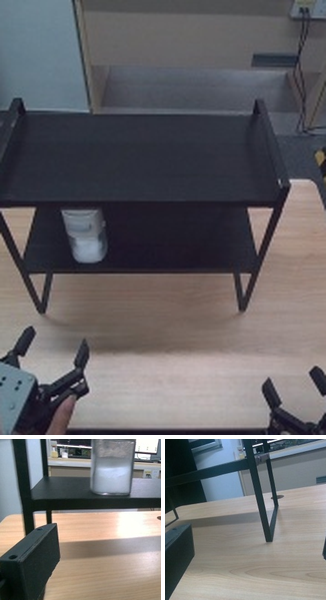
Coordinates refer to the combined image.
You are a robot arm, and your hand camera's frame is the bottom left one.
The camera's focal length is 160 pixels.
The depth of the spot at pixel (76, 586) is 28.8 centimeters.
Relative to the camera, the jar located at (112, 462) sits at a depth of 21.7 centimeters.
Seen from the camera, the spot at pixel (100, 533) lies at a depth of 48.2 centimeters.
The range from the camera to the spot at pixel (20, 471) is 18.7 centimeters.
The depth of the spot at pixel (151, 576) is 30.3 centimeters.
